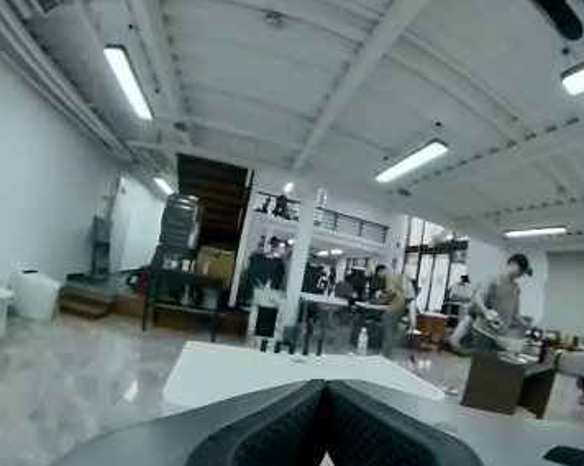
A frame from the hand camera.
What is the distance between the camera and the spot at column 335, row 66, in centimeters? 194
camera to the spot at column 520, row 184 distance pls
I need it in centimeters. 259
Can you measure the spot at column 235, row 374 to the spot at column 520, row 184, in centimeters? 400
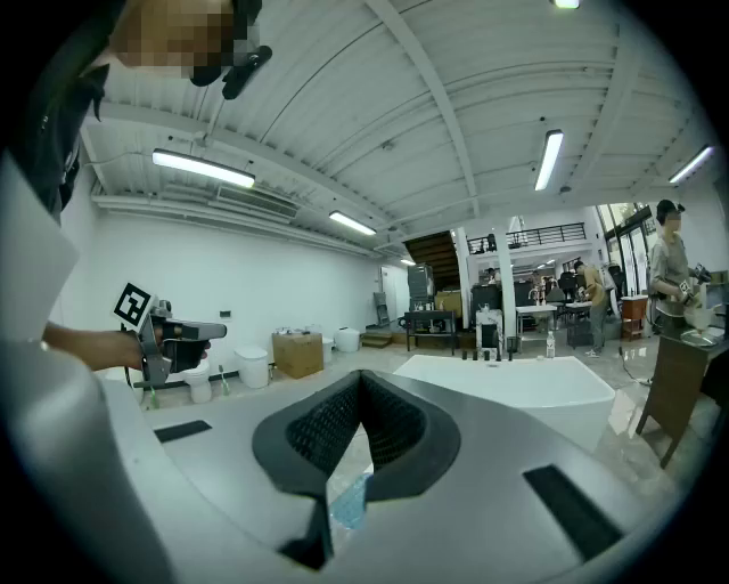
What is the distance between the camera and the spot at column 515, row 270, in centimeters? 677
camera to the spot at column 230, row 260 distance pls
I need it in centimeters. 242
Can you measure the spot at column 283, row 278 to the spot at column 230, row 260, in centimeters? 102
